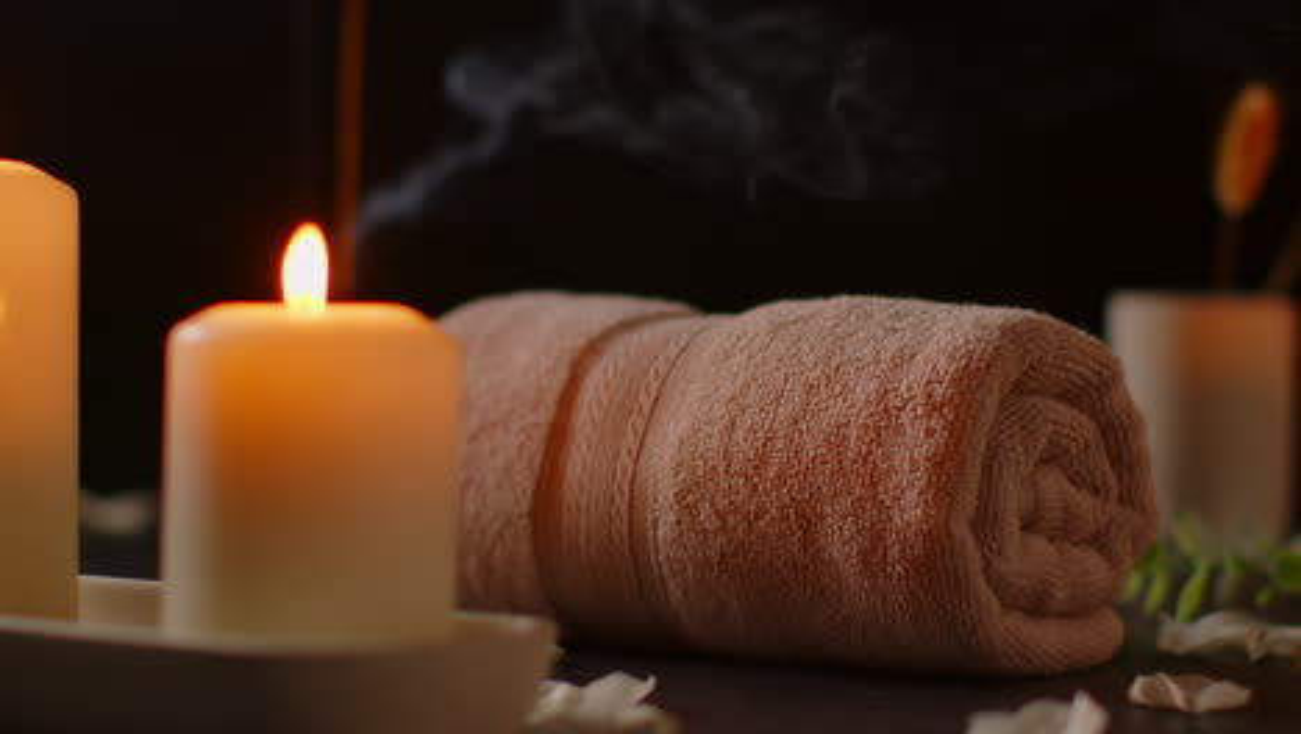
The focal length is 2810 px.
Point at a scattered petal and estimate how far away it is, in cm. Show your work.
Position in the image: (1188, 693)
Opposite edges: (1130, 690), (1249, 696)
Size in pixels = √((1249 − 1130)² + (696 − 690)²) = 119 px
Physical size ≈ 2.9 cm
Distance from the camera = focal length × physical size / size in pixels = 2810 × 2.9 / 119 = 68.5 cm
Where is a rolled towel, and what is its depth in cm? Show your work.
Position in the image: (804, 476)
Opposite edges: (465, 449), (1155, 510)
Size in pixels = √((1155 − 465)² + (510 − 449)²) = 693 px
Physical size ≈ 17.7 cm
Distance from the camera = focal length × physical size / size in pixels = 2810 × 17.7 / 693 = 71.8 cm
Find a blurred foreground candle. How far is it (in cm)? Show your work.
Position in the image: (312, 465)
Opposite edges: (307, 226), (312, 638)
Size in pixels = √((312 − 307)² + (638 − 226)²) = 412 px
Physical size ≈ 8.2 cm
Distance from the camera = focal length × physical size / size in pixels = 2810 × 8.2 / 412 = 55.9 cm
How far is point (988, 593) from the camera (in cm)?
69.4
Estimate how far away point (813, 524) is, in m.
0.698
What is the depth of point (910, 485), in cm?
68.4
